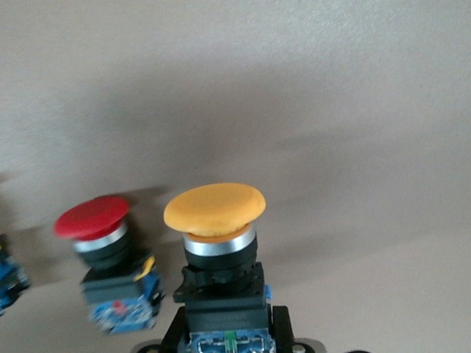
Camera-to-red-capped button located at 94,219 range? In cm, please. Digits only.
17.4
Let's figure out how wide the yellow button located at 212,210 is. In cm, please. Digits only.
3.8
What's the camera's distance to the yellow button located at 212,210? In cm, please. Digits only.
12.3
